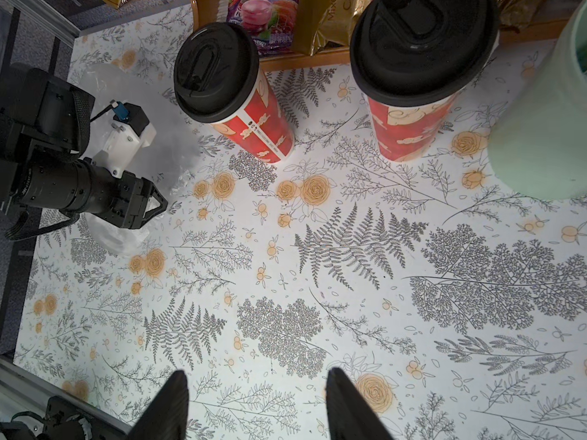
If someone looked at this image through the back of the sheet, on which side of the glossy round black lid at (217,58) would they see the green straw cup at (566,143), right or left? left
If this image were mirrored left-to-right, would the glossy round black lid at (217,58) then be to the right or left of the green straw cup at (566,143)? right
